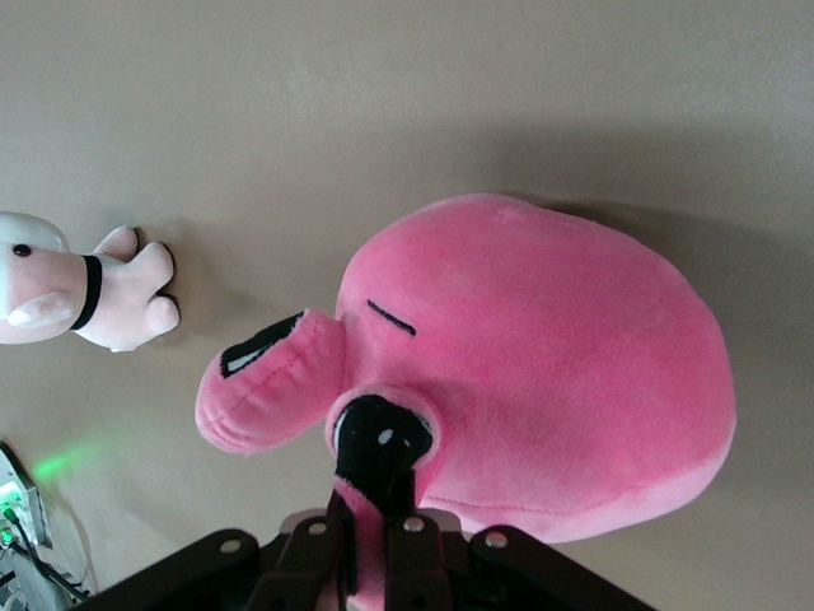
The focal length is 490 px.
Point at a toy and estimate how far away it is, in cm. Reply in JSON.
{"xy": [552, 355], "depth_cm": 16.4}
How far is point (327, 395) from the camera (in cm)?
17.6
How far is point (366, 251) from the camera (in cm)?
19.4
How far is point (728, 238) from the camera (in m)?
0.24
